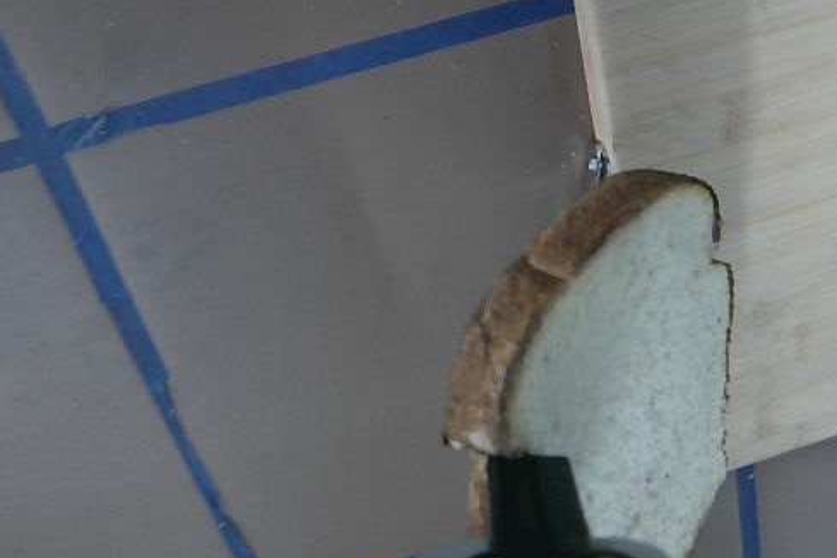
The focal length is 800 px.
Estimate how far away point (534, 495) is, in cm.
13.9
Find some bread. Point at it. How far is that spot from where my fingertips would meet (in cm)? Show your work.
Where the fingertips would meet: pixel (527, 504), depth ≈ 16.0 cm
Bread: pixel (593, 362), depth ≈ 16.0 cm
Ahead = object depth − fingertip depth = 16.0 − 16.0 = 0.0 cm
Right of the fingertips ≈ 1.3 cm
Down from the fingertips ≈ -2.9 cm
Straight-line distance = √(ahead² + right² + down²) = √(0.0² + 1.3² + (-2.9)²) = 3.2 cm
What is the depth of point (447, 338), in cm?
32.6
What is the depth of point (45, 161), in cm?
26.6
